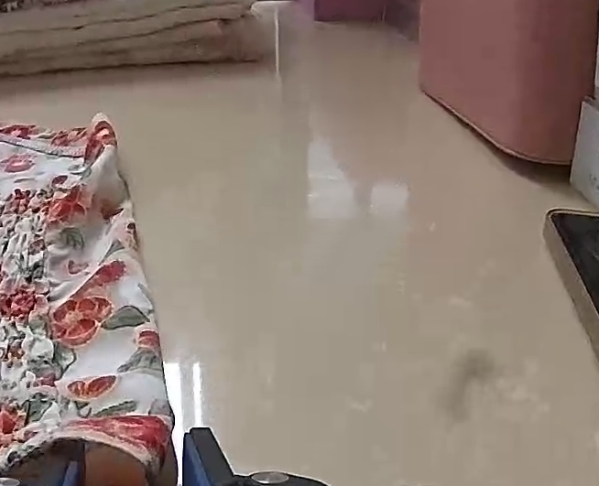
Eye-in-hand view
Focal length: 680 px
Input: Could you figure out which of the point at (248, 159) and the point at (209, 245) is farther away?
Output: The point at (248, 159)
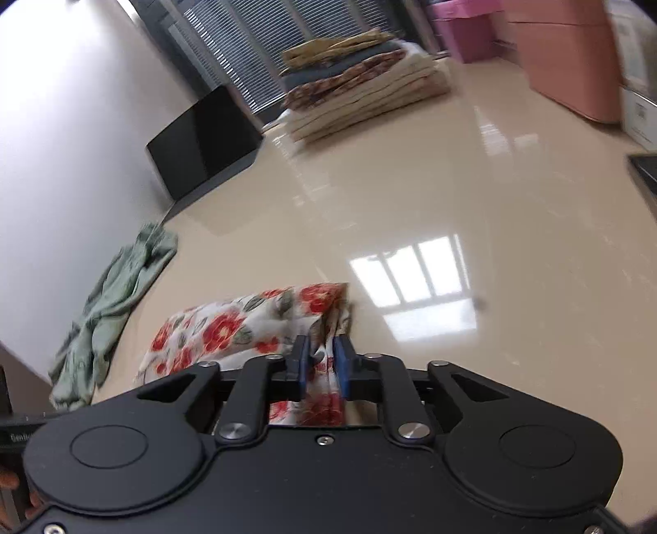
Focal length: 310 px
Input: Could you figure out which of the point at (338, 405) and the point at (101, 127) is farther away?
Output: The point at (101, 127)
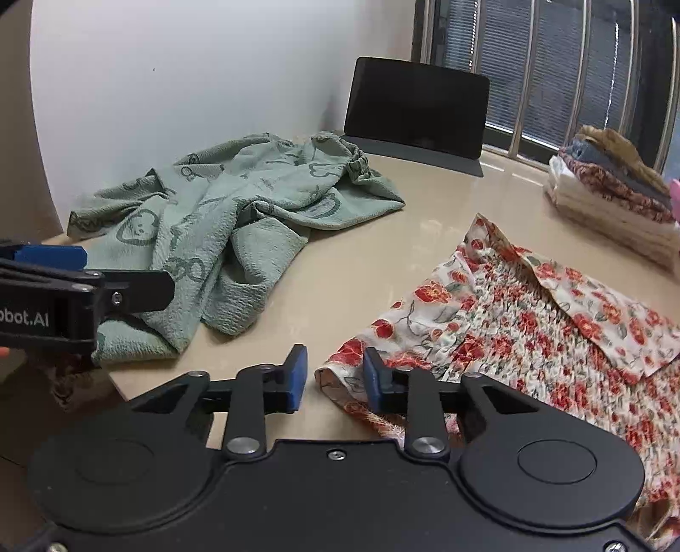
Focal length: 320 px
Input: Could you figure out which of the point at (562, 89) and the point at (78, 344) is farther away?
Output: The point at (562, 89)
